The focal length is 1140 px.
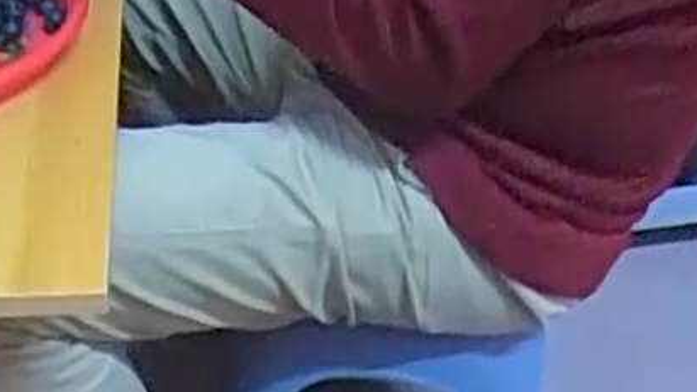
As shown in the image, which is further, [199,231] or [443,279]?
[443,279]

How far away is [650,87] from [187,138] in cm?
30.7

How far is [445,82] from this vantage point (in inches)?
29.12

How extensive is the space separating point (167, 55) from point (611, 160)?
0.444 m

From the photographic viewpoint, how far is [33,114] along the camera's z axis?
0.722 metres

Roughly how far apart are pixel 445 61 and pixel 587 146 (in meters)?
0.130

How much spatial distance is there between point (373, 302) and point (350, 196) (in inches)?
3.54

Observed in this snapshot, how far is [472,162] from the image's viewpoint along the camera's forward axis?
782 millimetres

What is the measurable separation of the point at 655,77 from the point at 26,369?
45.1 cm

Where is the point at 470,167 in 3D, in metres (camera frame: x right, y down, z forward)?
(0.082, -0.019, 0.785)

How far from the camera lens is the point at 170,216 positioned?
2.321ft

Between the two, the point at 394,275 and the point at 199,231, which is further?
the point at 394,275

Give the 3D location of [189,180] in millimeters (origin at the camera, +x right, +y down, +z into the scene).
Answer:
(-102, -10, 720)

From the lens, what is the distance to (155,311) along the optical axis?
2.445ft

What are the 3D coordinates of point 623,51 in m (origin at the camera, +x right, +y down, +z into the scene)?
(0.173, -0.091, 0.746)

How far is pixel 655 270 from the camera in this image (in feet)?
4.580

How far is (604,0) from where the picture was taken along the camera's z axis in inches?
28.20

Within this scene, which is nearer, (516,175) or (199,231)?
(199,231)

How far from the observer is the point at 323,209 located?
29.58 inches

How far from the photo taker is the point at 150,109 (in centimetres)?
112.7

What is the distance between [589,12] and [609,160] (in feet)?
0.408
